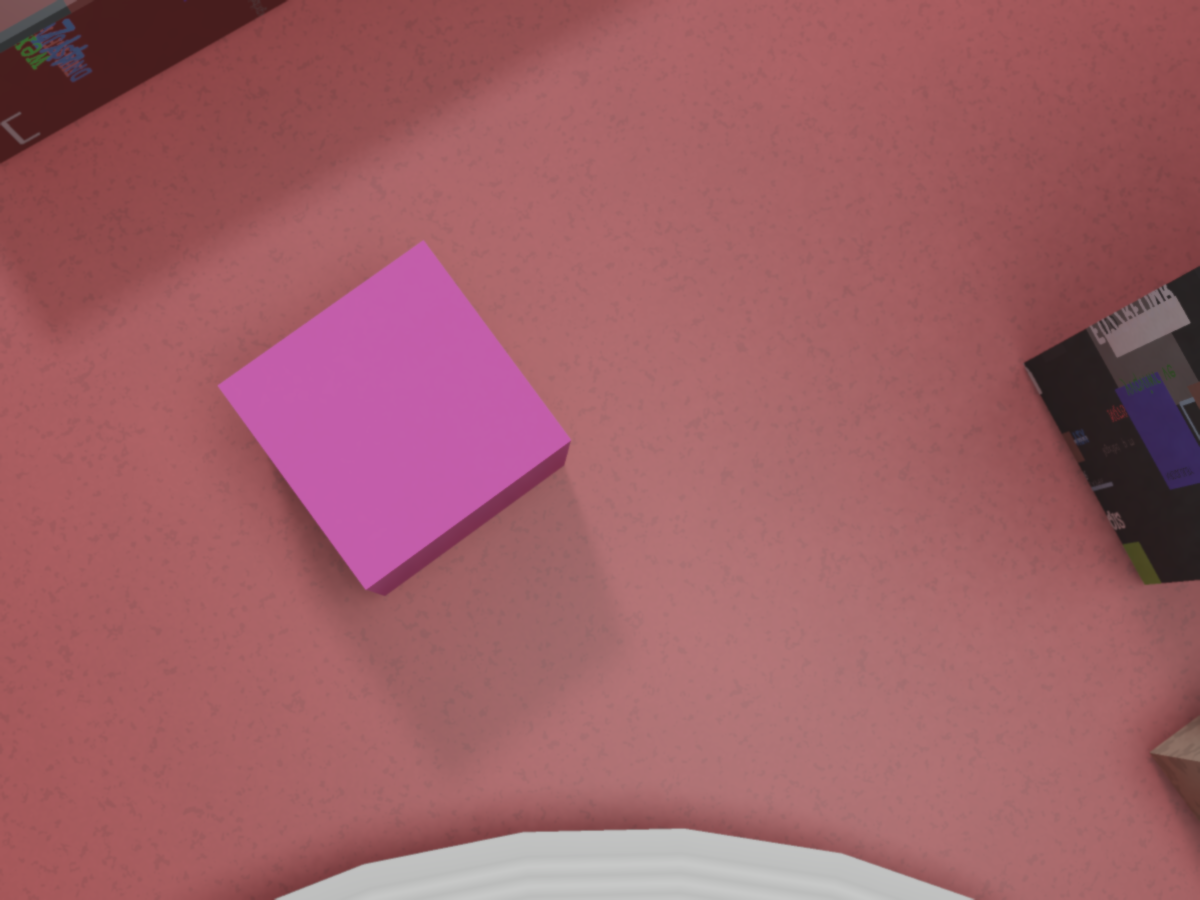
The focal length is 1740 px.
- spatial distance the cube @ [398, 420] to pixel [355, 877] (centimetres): 6.3
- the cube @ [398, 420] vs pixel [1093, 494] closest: cube @ [398, 420]
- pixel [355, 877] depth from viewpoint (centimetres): 23.9
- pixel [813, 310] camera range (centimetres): 26.9
